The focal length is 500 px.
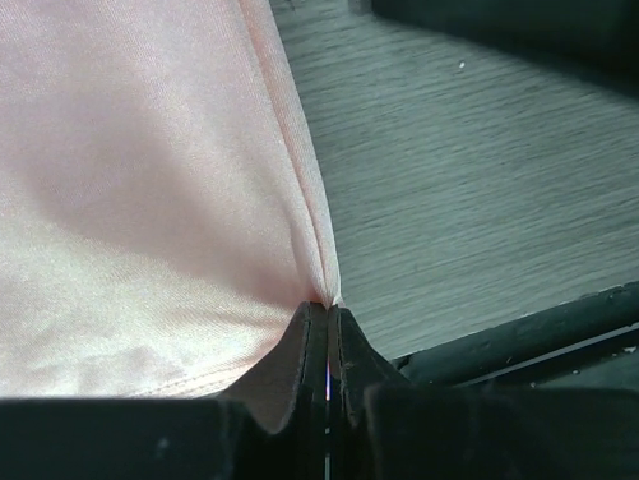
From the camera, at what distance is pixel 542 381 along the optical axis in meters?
0.23

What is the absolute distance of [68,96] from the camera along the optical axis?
0.13 metres

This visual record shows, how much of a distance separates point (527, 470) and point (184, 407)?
0.89 inches

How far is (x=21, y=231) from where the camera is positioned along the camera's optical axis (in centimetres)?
14.5

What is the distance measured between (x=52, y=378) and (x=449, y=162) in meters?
0.15

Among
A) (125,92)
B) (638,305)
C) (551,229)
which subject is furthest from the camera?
(638,305)

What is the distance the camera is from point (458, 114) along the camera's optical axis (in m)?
0.16

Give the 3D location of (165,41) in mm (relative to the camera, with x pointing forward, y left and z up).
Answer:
(131, 40, 51)

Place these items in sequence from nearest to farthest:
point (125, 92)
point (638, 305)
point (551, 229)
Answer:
point (125, 92), point (551, 229), point (638, 305)

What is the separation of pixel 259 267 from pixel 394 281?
0.05 metres

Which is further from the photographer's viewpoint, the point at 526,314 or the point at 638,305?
the point at 638,305

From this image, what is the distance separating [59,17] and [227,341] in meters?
0.11

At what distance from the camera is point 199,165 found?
147mm

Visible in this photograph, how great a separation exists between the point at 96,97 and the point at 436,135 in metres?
0.10

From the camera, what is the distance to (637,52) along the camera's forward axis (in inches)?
3.95

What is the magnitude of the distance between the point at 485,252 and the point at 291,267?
0.08 meters

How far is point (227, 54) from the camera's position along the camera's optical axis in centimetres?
13.6

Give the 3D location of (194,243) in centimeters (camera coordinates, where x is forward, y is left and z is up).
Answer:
(15.7, 3.9, -0.1)

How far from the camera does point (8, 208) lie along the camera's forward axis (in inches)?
5.59

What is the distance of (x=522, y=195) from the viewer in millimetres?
181

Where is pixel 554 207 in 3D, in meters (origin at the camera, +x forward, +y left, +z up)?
(0.186, -0.089, 0.012)

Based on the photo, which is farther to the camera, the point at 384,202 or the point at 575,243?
the point at 575,243

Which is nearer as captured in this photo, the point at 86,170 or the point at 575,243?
the point at 86,170
